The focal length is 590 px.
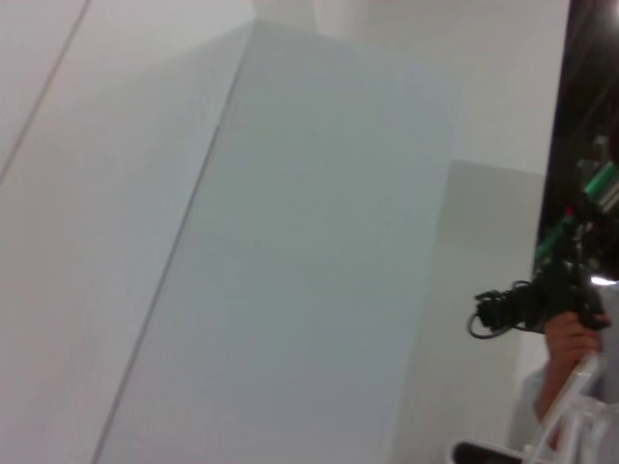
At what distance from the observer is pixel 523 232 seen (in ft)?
6.636

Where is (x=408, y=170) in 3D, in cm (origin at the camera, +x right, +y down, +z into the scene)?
(17.1, -10.4, 95.8)

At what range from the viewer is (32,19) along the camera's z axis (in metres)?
0.525

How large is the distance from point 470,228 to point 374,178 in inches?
45.68

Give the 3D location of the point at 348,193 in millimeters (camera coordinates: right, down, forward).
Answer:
(73, -65, 935)

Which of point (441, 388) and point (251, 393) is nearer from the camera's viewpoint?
point (251, 393)

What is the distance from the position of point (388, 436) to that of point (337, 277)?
0.765ft

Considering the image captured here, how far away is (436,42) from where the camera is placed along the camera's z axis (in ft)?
7.270

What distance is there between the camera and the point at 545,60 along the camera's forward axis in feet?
7.345

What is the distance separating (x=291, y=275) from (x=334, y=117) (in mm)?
286

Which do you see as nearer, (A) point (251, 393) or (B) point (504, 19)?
(A) point (251, 393)

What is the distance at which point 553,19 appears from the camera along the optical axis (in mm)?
2305

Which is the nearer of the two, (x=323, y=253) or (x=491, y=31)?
(x=323, y=253)

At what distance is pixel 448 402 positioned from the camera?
172.5 centimetres

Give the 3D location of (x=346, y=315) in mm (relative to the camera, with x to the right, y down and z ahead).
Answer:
(64, 119, 865)

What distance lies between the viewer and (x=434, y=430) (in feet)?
5.563

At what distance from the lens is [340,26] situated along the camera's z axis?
192.6 cm

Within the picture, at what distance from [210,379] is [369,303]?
255 mm

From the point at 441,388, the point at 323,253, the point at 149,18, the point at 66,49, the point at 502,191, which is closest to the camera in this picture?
the point at 66,49

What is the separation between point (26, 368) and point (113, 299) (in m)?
0.167

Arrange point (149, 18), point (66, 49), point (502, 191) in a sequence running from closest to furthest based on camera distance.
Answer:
point (66, 49) < point (149, 18) < point (502, 191)

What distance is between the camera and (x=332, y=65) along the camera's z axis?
1.027 meters

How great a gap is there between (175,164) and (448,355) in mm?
1209
